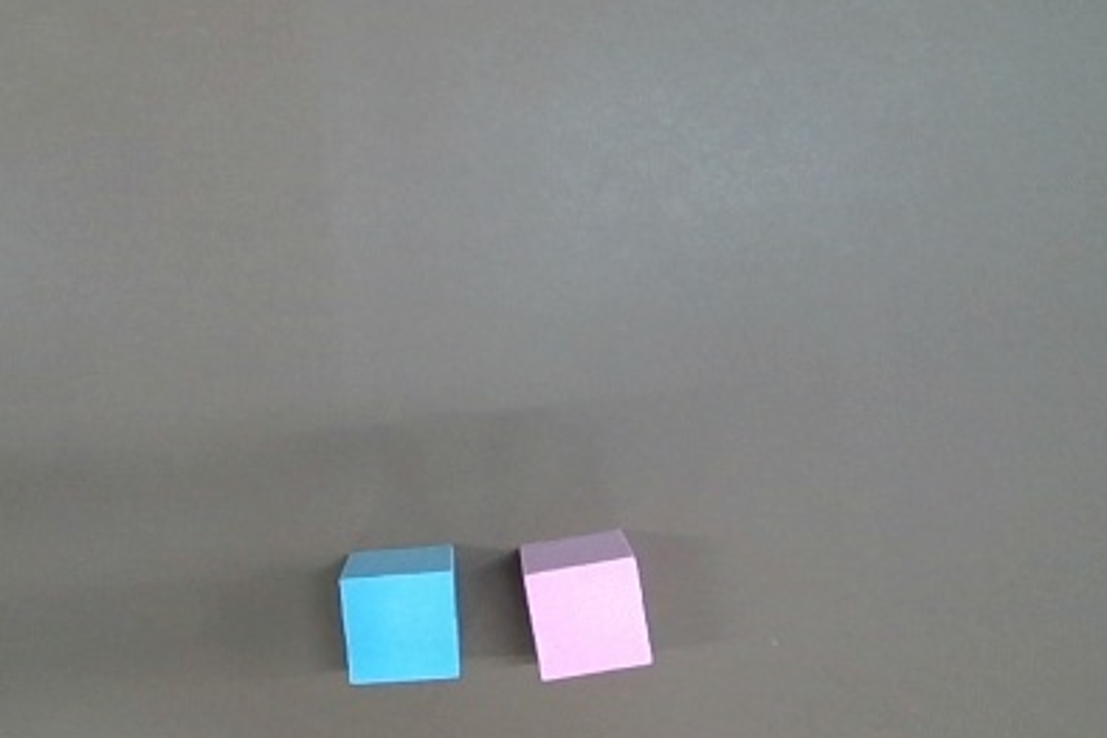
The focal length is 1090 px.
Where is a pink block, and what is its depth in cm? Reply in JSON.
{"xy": [584, 595], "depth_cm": 58.3}
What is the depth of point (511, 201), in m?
0.62
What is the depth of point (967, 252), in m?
0.61
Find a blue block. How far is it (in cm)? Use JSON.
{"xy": [398, 592], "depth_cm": 58.8}
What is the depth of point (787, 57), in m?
0.60
